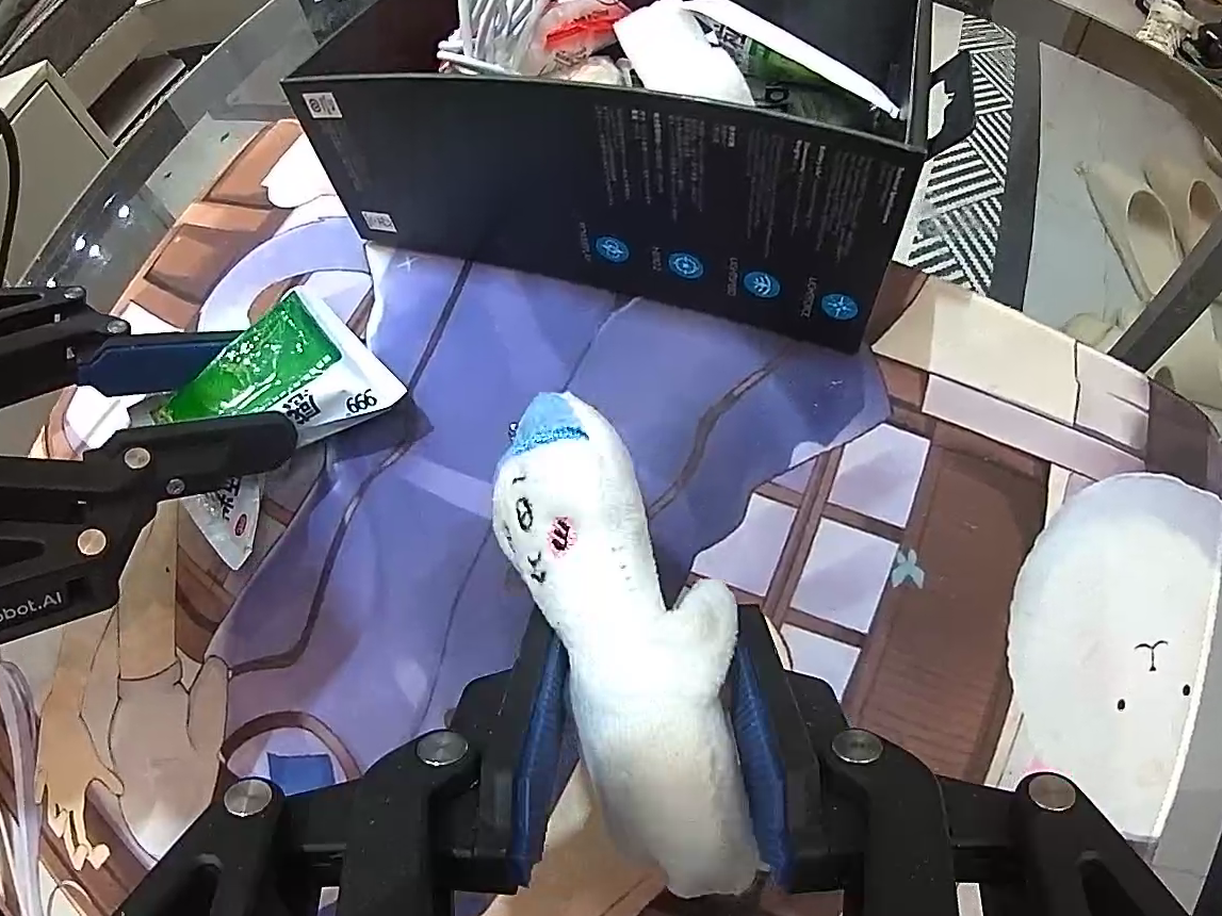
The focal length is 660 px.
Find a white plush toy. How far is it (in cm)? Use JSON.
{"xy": [647, 667], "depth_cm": 9.6}
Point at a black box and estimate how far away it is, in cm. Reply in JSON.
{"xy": [748, 215], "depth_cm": 14.8}
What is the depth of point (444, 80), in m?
0.14
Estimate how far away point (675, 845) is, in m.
0.09
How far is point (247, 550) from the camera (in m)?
0.17
